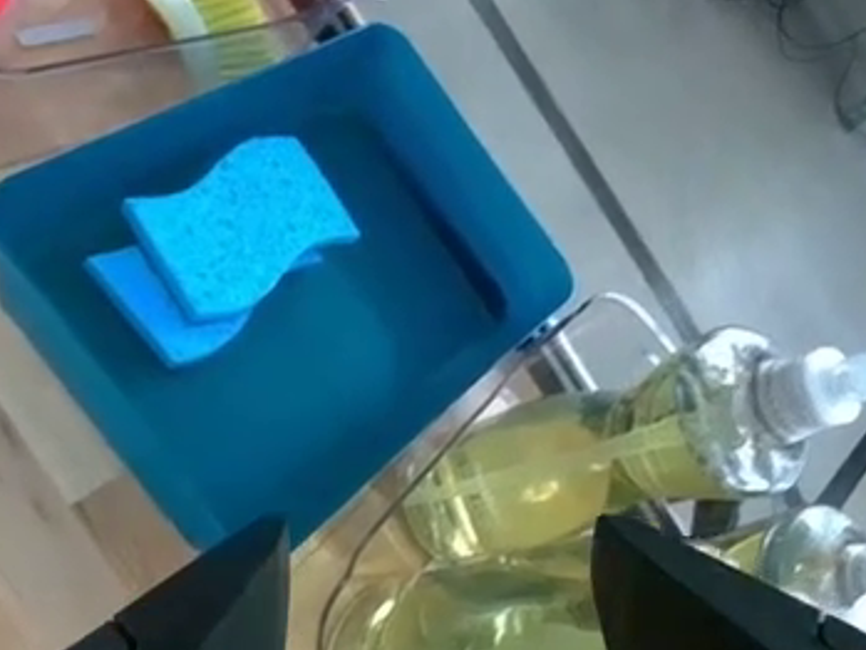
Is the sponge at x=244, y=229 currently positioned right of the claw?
No.

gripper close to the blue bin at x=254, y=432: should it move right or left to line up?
Left.

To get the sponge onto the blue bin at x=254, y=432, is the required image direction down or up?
Down.

